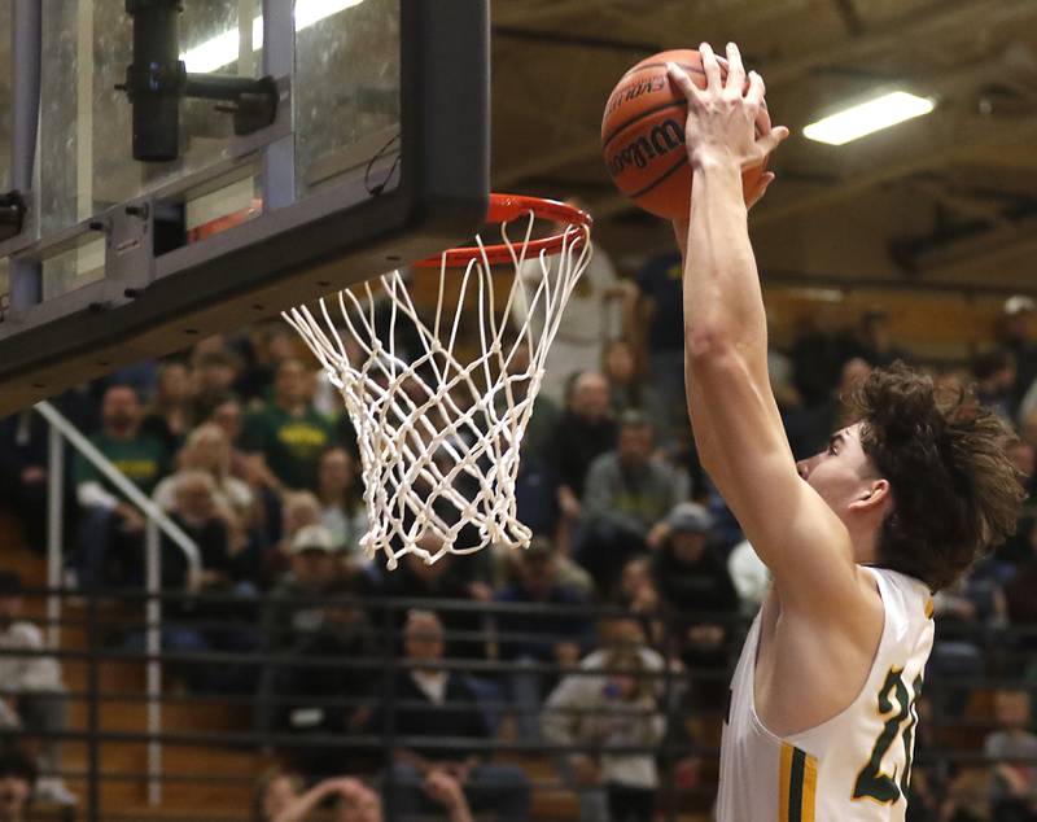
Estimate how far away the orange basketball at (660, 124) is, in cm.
504.6
